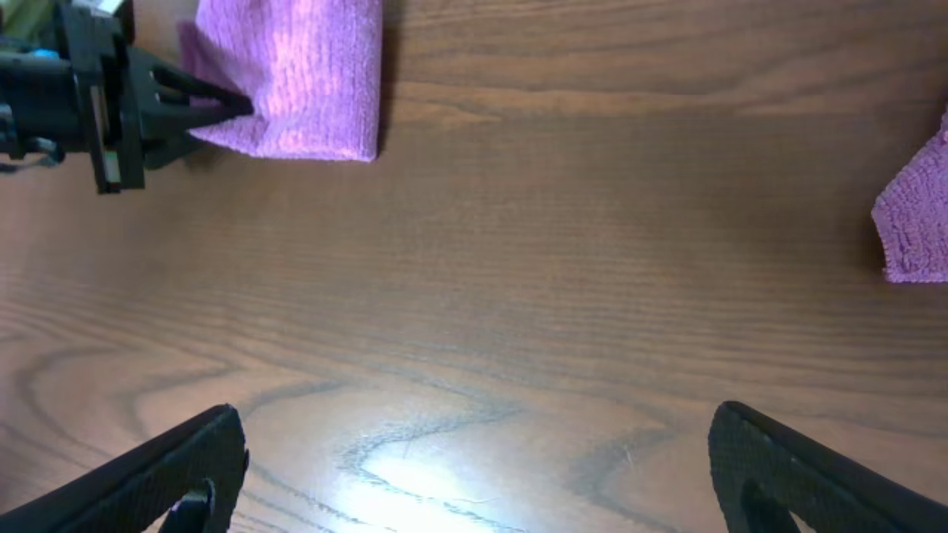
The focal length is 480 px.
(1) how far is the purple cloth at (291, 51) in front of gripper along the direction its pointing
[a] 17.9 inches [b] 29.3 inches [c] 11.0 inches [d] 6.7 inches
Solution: [c] 11.0 inches
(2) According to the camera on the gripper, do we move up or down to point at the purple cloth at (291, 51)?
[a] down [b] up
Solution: [b] up
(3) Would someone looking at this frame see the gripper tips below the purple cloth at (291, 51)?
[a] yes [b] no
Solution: [a] yes
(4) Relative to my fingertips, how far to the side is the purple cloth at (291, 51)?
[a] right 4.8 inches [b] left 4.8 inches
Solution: [b] left 4.8 inches
